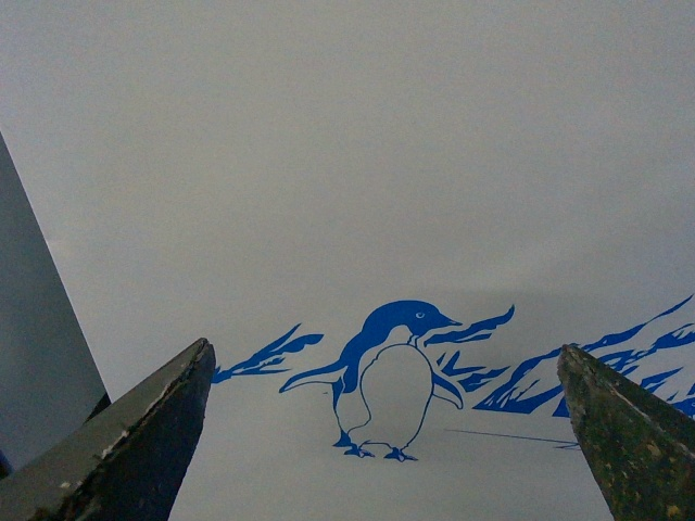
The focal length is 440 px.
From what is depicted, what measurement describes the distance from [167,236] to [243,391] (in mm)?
105

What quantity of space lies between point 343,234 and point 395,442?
0.475 ft

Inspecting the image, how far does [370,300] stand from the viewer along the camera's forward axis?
21.8 cm

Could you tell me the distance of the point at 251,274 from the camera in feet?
0.720

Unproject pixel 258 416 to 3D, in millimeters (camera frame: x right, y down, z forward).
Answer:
(-56, 94, 272)

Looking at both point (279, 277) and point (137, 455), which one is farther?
point (279, 277)

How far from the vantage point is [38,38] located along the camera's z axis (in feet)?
0.587

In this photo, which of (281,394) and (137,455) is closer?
(137,455)

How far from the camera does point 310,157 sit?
18.8 cm

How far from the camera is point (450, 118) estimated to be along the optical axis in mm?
176

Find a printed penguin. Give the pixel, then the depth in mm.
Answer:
[386,373], 240 mm

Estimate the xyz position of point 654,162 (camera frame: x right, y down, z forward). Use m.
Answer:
(0.126, -0.043, 0.176)

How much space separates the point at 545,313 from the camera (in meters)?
0.211

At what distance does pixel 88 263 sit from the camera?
22.9 cm

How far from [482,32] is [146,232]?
176 millimetres

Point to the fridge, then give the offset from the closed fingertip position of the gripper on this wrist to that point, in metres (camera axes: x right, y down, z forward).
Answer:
(326, 162), offset (-0.018, -0.067, 0.086)

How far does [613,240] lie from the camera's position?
19.5 centimetres

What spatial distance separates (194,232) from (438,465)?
20.9 cm

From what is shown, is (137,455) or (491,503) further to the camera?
(491,503)
